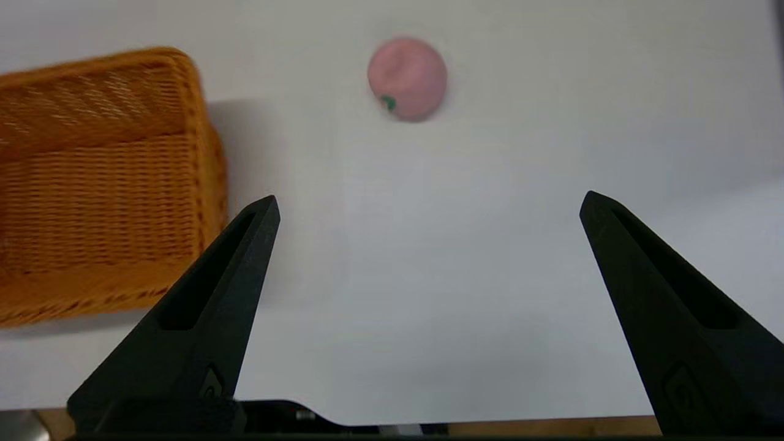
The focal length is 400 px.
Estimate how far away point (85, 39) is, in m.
0.41
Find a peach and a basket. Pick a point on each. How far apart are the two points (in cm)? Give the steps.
Peach: pixel (407, 78), depth ~ 32.8 cm
Basket: pixel (92, 177), depth ~ 38.2 cm
Difference in the image plane ~ 31.4 cm
Depth difference = 38.2 - 32.8 = 5.4 cm
Straight-line distance = sqrt(difference in the image plane**2 + depth difference**2) = sqrt(31.4**2 + 5.4**2) = 31.9 cm
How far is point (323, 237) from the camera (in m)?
0.36
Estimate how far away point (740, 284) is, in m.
0.32
